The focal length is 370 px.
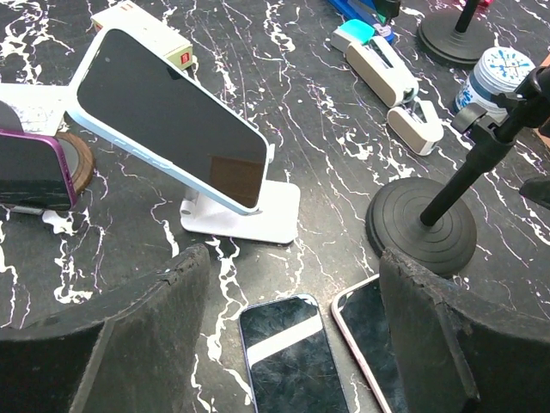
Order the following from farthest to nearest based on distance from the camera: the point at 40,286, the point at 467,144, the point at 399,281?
the point at 467,144 → the point at 40,286 → the point at 399,281

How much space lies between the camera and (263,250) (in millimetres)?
356

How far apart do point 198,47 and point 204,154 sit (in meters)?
0.278

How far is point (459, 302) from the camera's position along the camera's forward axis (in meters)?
0.085

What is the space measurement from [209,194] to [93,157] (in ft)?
0.624

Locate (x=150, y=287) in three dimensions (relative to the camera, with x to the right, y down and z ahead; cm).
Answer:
(-3.2, 2.1, 9.9)

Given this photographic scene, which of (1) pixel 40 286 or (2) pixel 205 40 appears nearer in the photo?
(1) pixel 40 286

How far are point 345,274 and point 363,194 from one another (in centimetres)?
9.2

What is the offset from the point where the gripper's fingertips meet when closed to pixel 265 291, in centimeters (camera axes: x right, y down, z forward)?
(-1.5, 5.7, 18.8)

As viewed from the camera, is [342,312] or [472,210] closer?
[342,312]

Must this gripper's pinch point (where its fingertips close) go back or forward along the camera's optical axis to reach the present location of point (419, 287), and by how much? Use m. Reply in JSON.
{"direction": "back", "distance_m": 0.052}

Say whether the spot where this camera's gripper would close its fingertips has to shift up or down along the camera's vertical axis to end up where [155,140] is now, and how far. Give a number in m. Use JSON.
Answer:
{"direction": "up", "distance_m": 0.061}

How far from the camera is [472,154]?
0.263 meters

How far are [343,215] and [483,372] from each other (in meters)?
0.318

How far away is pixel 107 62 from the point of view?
0.232 meters

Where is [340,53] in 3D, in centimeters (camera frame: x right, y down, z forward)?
(9.0, -20.6, 49.8)

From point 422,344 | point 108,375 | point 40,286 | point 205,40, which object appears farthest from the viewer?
point 205,40

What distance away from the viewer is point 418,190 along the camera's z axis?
0.375 meters

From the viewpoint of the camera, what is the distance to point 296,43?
1.651 ft

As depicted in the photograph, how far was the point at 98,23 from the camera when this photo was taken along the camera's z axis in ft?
1.472

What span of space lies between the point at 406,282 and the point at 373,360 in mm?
222

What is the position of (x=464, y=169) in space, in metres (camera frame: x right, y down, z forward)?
(0.146, -0.028, 0.276)

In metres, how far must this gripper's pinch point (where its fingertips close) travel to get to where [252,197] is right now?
0.153

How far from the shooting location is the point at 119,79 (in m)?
0.234

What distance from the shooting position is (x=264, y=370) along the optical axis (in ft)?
0.985

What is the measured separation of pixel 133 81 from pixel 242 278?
0.612ft

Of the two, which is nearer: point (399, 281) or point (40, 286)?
point (399, 281)
